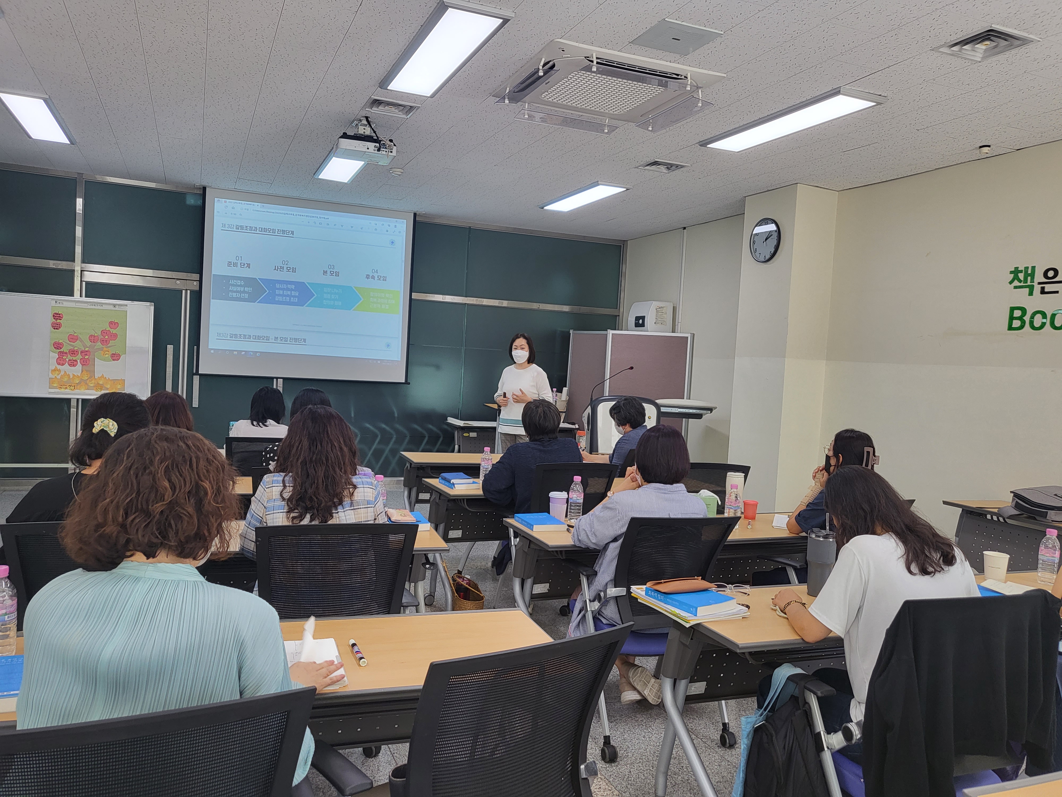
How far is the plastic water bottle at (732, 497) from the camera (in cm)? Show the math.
Endpoints: (735, 482), (732, 515)
Physical size ≈ 15.4 cm
Apparent size = √((735 - 732)² + (515 - 482)²) = 33 px
Focal length ≈ 800 px
Distance = focal length × physical size / apparent size = 800 × 15.4 / 33 = 373.3 cm
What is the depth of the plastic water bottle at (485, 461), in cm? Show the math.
Endpoints: (486, 446), (483, 480)
Physical size ≈ 19.7 cm
Apparent size = √((486 - 483)² + (480 - 446)²) = 34 px
Distance = focal length × physical size / apparent size = 800 × 19.7 / 34 = 463.5 cm
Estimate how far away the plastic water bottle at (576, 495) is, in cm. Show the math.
Endpoints: (578, 475), (573, 521)
Physical size ≈ 21.1 cm
Apparent size = √((578 - 573)² + (521 - 475)²) = 46 px
Distance = focal length × physical size / apparent size = 800 × 21.1 / 46 = 367.0 cm
